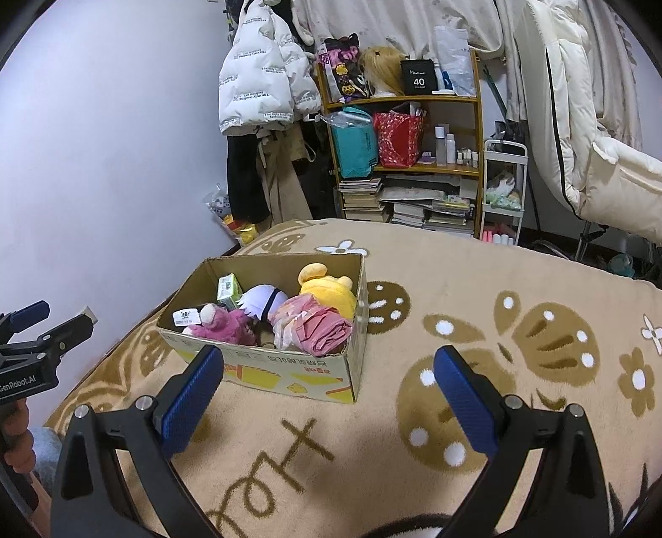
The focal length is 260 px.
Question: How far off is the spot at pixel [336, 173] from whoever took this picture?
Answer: around 46.7 in

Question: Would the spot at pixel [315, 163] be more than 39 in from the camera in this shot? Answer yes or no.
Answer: yes

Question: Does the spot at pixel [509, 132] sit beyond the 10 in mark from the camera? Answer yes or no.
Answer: yes

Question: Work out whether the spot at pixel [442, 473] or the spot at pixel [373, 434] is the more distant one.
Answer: the spot at pixel [373, 434]

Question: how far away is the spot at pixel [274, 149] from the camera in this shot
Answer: around 42.7 in

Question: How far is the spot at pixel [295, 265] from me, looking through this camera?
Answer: around 13.2 in

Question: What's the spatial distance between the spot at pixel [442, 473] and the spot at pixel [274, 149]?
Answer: around 48.6 in

